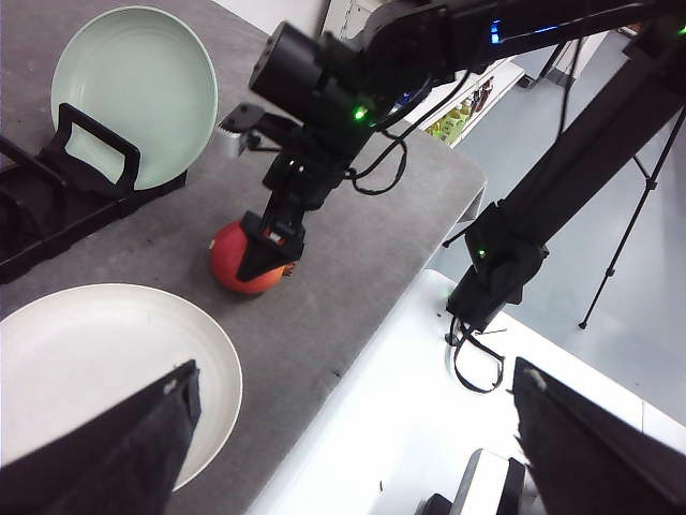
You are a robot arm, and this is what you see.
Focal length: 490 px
Question: Of pixel (56, 162) and pixel (344, 469), which lies nearer to the camera?
Answer: Pixel (344, 469)

Question: Find the pale green plate and give the pixel. If something is missing from the image, reply "unknown".
Answer: (134, 90)

Question: Locate a white plate with one point. If something is missing from the image, reply "unknown".
Answer: (87, 355)

